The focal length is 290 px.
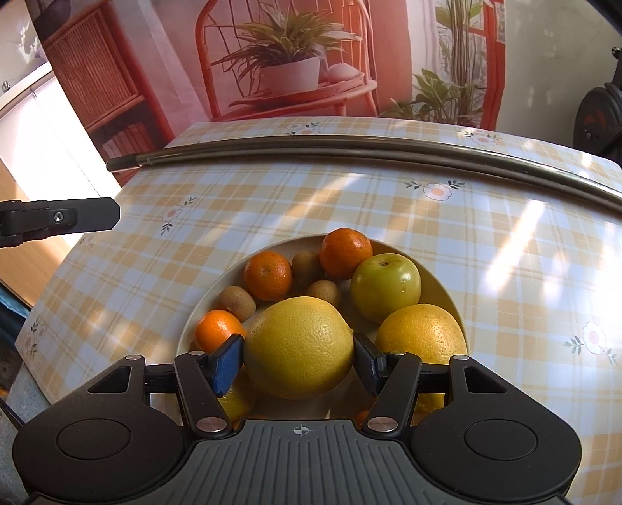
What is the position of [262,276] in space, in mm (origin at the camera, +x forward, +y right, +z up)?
(209, -25, -4)

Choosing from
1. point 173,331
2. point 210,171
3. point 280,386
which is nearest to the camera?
point 280,386

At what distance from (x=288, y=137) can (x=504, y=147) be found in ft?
0.998

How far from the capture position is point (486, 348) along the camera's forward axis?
169 millimetres

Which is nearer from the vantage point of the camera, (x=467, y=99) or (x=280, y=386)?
(x=280, y=386)

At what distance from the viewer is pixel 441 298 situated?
175 millimetres

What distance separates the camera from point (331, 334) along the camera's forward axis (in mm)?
115

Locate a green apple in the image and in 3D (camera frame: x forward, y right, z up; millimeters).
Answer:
(385, 288), at (171, 53, -10)

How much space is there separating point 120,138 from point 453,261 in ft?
2.379

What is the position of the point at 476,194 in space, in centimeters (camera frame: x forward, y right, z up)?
(25.8, 19.0, 8.2)

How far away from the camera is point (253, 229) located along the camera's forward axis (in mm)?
292

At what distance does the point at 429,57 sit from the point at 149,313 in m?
0.851

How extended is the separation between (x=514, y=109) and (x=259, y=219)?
4.366 feet

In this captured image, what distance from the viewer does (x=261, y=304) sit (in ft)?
0.732

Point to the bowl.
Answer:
(209,307)

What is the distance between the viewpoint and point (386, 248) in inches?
8.18

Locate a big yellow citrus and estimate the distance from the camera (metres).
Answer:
(299,346), 0.111 metres

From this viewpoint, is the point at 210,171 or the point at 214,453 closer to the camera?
the point at 214,453

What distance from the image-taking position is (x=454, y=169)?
287mm

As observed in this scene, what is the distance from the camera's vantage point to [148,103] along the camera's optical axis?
20.49 inches
